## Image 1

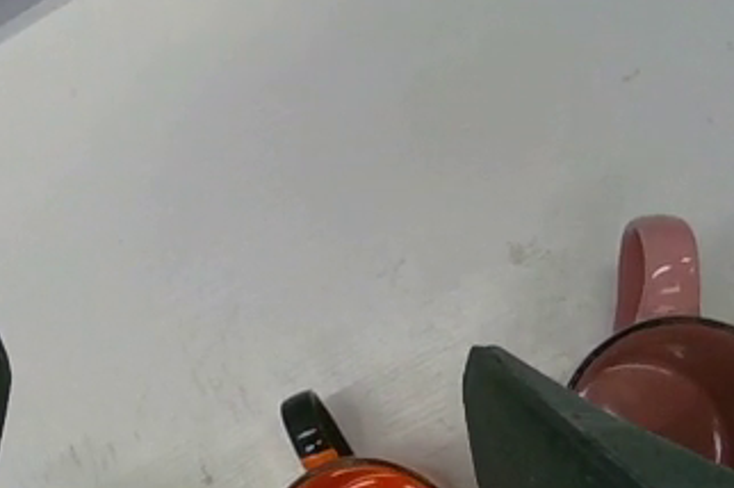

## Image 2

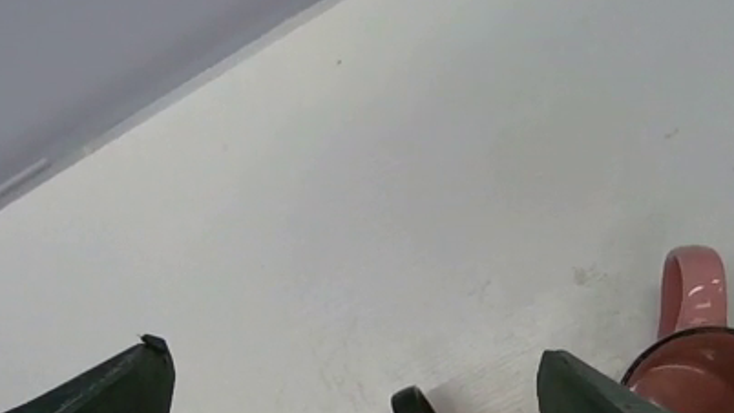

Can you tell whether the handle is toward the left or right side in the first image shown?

right

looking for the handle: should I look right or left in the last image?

right

